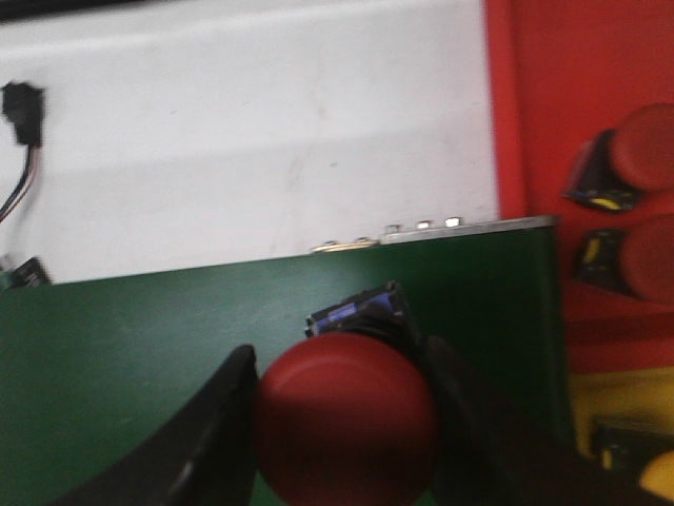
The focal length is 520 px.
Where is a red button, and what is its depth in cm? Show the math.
Location: (347, 427)
Edges: (255, 419), (438, 419)
Size in the image = 438 - 255 = 183 px
Actual size: about 3.2 cm
Depth = focal length * actual size / size in the image = 520 * 3.2 / 183 = 9.1 cm
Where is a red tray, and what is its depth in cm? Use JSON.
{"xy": [569, 105], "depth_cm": 30.1}
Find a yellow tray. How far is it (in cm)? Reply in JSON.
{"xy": [621, 393], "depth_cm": 27.6}
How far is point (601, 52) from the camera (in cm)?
30.3
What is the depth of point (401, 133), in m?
0.315
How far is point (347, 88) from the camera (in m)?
0.322
